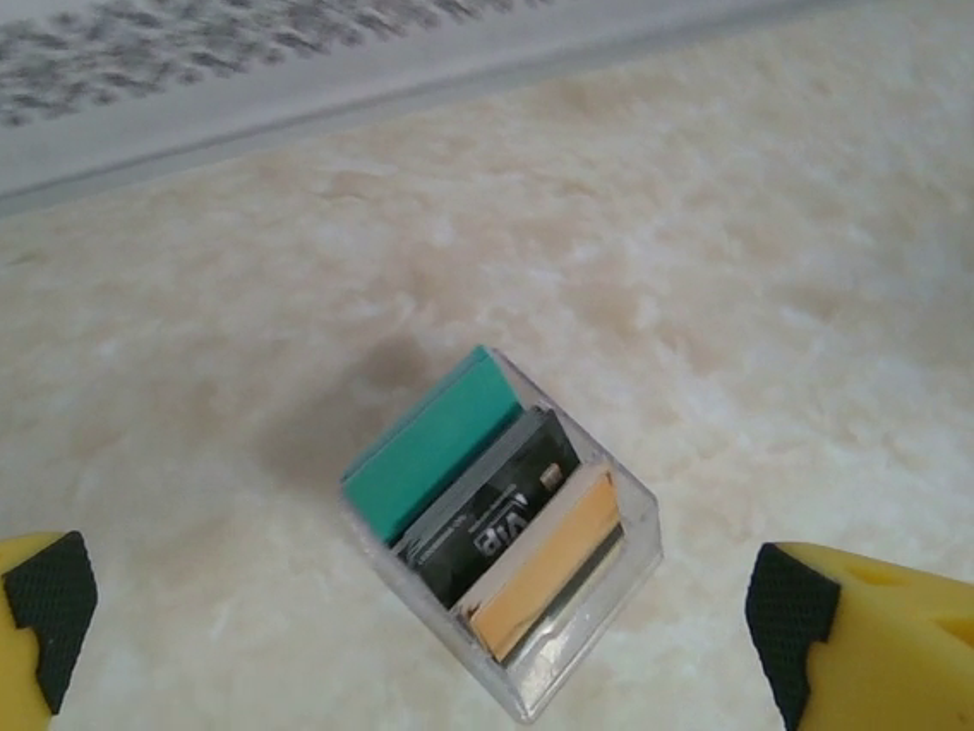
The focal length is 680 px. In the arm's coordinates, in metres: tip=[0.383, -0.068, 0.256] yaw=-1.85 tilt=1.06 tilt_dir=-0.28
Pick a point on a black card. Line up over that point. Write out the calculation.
Black card: at (498, 508)
Where the gripper would land: (422, 718)
Error right in the picture ≈ 0.033 m
Error up in the picture ≈ 0.075 m
Picture right, in the arm's axes = (cos(yaw), sin(yaw)) = (cos(-1.85), sin(-1.85)) = (-0.276, -0.961)
Picture up, in the arm's axes = (-sin(yaw), cos(yaw)) = (0.961, -0.276)
Move = error right * picture right + error up * picture up = 0.033 * (-0.276, -0.961) + 0.075 * (0.961, -0.276) = (0.063, -0.052) m
Target = tip + move = (0.383, -0.068) + (0.063, -0.052) = (0.446, -0.120) m
Distance to move = sqrt(0.063^2 + (-0.052)^2) = 0.082 m
Lined up before moving (within 0.02 m)? 0.082 >= 0.02, so no
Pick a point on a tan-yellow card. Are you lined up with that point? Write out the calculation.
Tan-yellow card: at (541, 568)
Where the gripper would land: (422, 718)
Error right in the picture ≈ 0.050 m
Error up in the picture ≈ 0.052 m
Picture right, in the arm's axes = (cos(yaw), sin(yaw)) = (cos(-1.85), sin(-1.85)) = (-0.276, -0.961)
Picture up, in the arm's axes = (-sin(yaw), cos(yaw)) = (0.961, -0.276)
Move = error right * picture right + error up * picture up = 0.050 * (-0.276, -0.961) + 0.052 * (0.961, -0.276) = (0.036, -0.062) m
Target = tip + move = (0.383, -0.068) + (0.036, -0.062) = (0.419, -0.130) m
Distance to move = sqrt(0.036^2 + (-0.062)^2) = 0.072 m
Lined up (within 0.02 m)? 0.072 >= 0.02, so no
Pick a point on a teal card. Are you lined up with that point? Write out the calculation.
Teal card: at (434, 443)
Where the gripper would land: (422, 718)
Error right in the picture ≈ 0.006 m
Error up in the picture ≈ 0.100 m
Picture right, in the arm's axes = (cos(yaw), sin(yaw)) = (cos(-1.85), sin(-1.85)) = (-0.276, -0.961)
Picture up, in the arm's axes = (-sin(yaw), cos(yaw)) = (0.961, -0.276)
Move = error right * picture right + error up * picture up = 0.006 * (-0.276, -0.961) + 0.100 * (0.961, -0.276) = (0.094, -0.033) m
Target = tip + move = (0.383, -0.068) + (0.094, -0.033) = (0.477, -0.101) m
Distance to move = sqrt(0.094^2 + (-0.033)^2) = 0.100 m
Lined up (within 0.02 m)? 0.100 >= 0.02, so no
